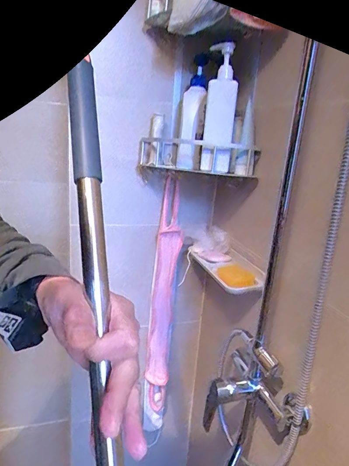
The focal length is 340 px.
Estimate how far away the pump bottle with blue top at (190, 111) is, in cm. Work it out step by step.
Opposite edges: (198, 54), (187, 169)
Physical span ≈ 25.9 cm
Span in the image = √((198 − 187)² + (169 − 54)²) = 116 px
Distance = focal length × physical span ÷ span in the image = 340 × 25.9 ÷ 116 = 75.9 cm
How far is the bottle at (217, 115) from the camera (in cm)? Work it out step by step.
Opposite edges: (226, 42), (215, 172)
Physical span ≈ 26.9 cm
Span in the image = √((226 − 215)² + (172 − 42)²) = 130 px
Distance = focal length × physical span ÷ span in the image = 340 × 26.9 ÷ 130 = 70.4 cm
